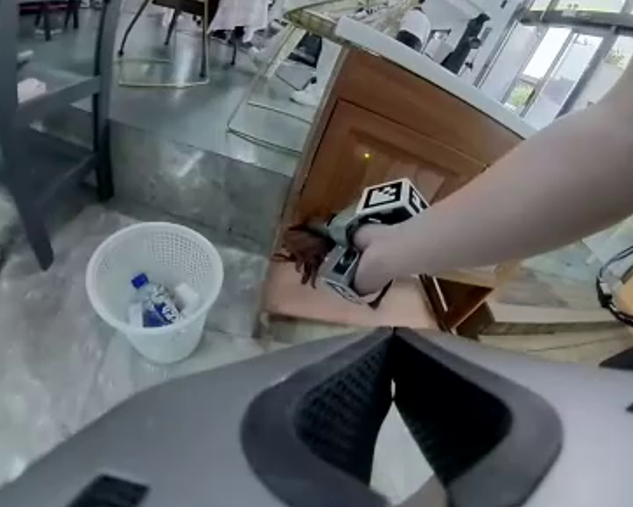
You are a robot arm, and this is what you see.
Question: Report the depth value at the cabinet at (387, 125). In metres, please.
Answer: 0.341 m.

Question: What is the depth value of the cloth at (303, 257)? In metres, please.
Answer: 0.447 m.

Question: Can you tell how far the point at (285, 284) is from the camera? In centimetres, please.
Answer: 76.9 cm.

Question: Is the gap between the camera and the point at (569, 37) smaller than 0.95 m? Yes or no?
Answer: No.

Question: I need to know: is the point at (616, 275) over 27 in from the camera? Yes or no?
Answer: Yes.

